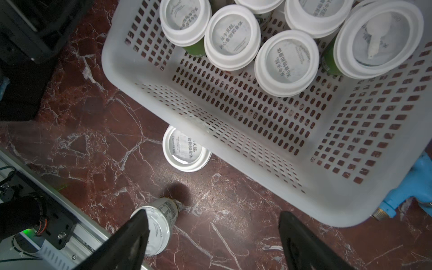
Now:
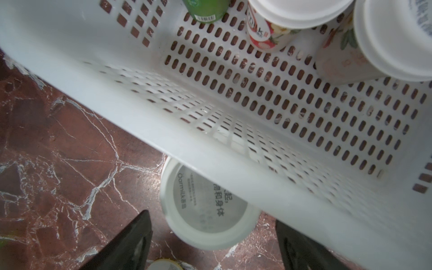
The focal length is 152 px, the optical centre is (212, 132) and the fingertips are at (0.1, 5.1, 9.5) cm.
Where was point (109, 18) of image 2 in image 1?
[145, 60]
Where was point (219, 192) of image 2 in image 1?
[190, 141]
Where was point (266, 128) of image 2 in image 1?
[227, 120]
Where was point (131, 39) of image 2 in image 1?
[154, 68]
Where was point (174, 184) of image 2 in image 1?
[169, 141]
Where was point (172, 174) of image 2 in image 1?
[168, 136]
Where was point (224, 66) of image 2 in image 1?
[206, 82]
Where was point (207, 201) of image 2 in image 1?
[184, 147]
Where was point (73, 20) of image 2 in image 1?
[130, 64]
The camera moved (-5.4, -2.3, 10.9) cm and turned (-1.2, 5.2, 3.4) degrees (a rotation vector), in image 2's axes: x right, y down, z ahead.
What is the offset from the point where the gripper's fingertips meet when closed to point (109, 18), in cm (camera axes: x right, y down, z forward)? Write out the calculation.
Same point in image 1: (145, 60)
Lens distortion: small, but non-square pixels can throw off triangulation
Depth ≈ 11.6 cm
Right of the camera ≈ -7.9 cm
Down from the camera ≈ -8.2 cm
From the fingertips = (right, down, depth) - fingertips = (-7.9, -8.2, 11.6) - (0.1, 5.1, 9.5) = (-8.0, -13.3, 2.1) cm
Between the fingers? no
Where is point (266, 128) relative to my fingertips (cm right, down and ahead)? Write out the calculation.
Same point in image 1: (227, 120)
Lens distortion: small
With the camera's turn undone = (227, 120) rotated by (1.2, -5.2, -3.4) degrees = (212, 116)
Shift in x = 212 - 266 = -54 px
Pixels from centre = 212 - 212 = 0 px
Depth = (focal length * move right - pixels from centre * move ahead) / shift = (152 * (-5.4) - 0 * 10.9) / (-54) = (-820.8 - 0) / (-54) = -820.8 / (-54) = 15.2 cm
Right of the camera = (x - centre x) * depth / focal length = (266 - 212) * 15.2 / 152 = 5.4 cm
Down from the camera = (y - centre y) * depth / focal length = (128 - 132) * 15.2 / 152 = -0.4 cm
From the fingertips = (right, down, depth) - fingertips = (5.4, -0.4, 15.2) - (0.1, 5.1, 9.5) = (5.3, -5.5, 5.7) cm
Between the fingers? no
